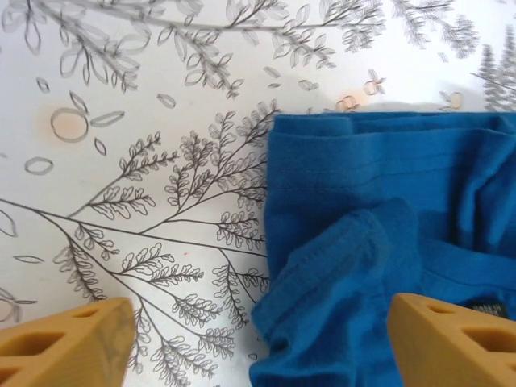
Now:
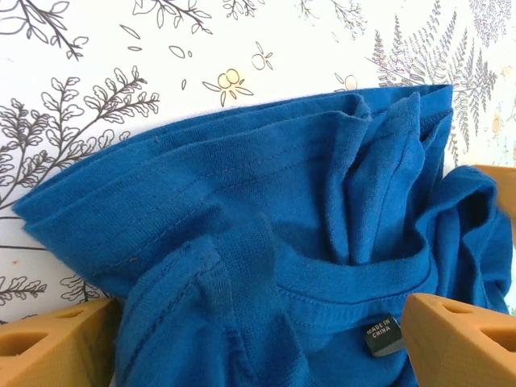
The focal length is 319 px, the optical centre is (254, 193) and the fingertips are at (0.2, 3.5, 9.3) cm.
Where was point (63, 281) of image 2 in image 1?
[214, 271]
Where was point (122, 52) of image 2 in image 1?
[265, 89]
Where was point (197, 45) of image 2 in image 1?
[320, 78]
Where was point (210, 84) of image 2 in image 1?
[330, 110]
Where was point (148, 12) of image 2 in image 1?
[286, 54]
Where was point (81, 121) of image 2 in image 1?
[234, 146]
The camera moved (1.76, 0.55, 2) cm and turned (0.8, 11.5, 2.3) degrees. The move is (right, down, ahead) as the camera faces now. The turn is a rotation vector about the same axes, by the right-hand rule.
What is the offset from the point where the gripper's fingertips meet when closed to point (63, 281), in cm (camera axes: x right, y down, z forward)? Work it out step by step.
Match in image 1: (214, 271)
Lens distortion: small
With the camera's turn undone = (214, 271) rotated by (-0.8, -11.5, -2.3) degrees = (150, 282)
Disparity in x = 150 - 63 = 87 px
Pixels from centre = 150 - 254 = -104 px
Depth = (focal length * move right - pixels from centre * move ahead) / disparity = (319 * 1.76 - (-104) * 2) / 87 = (561.44 - (-208)) / 87 = 769.44 / 87 = 8.8 cm
Right of the camera = (x - centre x) * depth / focal length = (63 - 254) * 8.8 / 319 = -5.3 cm
Down from the camera = (y - centre y) * depth / focal length = (281 - 193) * 8.8 / 319 = 2.4 cm
From the fingertips = (right, down, depth) - fingertips = (-5.3, 2.4, 8.8) - (0.2, 3.5, 9.3) = (-5.5, -1.1, -0.5) cm
Would closing now pinch that exact spot? no
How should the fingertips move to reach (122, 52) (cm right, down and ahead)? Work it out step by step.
Match in image 1: (265, 89)
Lens distortion: small
With the camera's turn undone = (265, 89) rotated by (-0.8, -11.5, -2.3) degrees = (196, 93)
Disparity in x = 196 - 122 = 74 px
Pixels from centre = 196 - 254 = -58 px
Depth = (focal length * move right - pixels from centre * move ahead) / disparity = (319 * 1.76 - (-58) * 2) / 74 = (561.44 - (-116)) / 74 = 677.44 / 74 = 9.2 cm
Right of the camera = (x - centre x) * depth / focal length = (122 - 254) * 9.2 / 319 = -3.8 cm
Down from the camera = (y - centre y) * depth / focal length = (52 - 193) * 9.2 / 319 = -4.1 cm
From the fingertips = (right, down, depth) - fingertips = (-3.8, -4.1, 9.2) - (0.2, 3.5, 9.3) = (-4.0, -7.6, -0.1) cm
Would closing now pinch that exact spot? no
